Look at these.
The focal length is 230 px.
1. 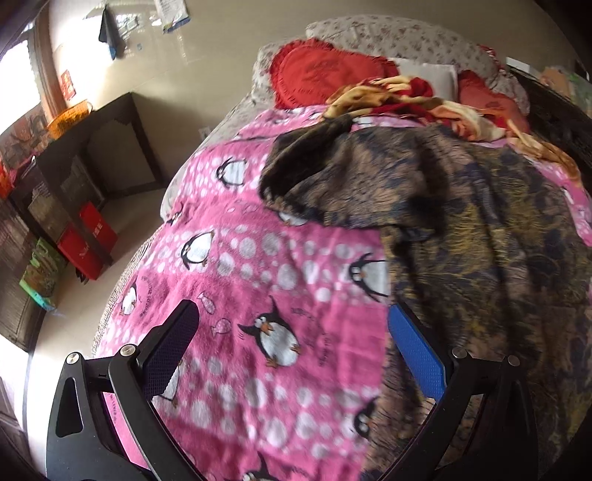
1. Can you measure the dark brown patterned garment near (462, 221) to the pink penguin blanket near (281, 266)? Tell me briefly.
Roughly 204 mm.
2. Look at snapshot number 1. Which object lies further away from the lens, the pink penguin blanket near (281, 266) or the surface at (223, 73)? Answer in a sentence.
The surface at (223, 73) sits farther back.
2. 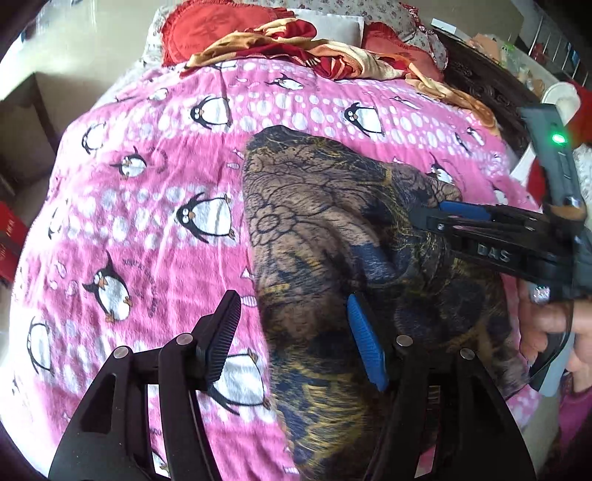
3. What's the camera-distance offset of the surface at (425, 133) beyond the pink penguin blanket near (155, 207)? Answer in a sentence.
The surface at (425, 133) is 93 mm farther back.
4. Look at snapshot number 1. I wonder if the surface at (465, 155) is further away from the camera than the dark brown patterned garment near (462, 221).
yes
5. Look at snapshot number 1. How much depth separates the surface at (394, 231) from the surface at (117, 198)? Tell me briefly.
Something like 1368 mm.
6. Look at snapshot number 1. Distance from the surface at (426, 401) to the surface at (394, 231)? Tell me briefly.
Estimated: 162 mm.
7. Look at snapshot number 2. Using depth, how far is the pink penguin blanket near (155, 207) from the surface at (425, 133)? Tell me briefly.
Close to 327 mm.
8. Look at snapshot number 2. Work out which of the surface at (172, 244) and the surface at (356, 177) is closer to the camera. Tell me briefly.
The surface at (172, 244), by the look of it.
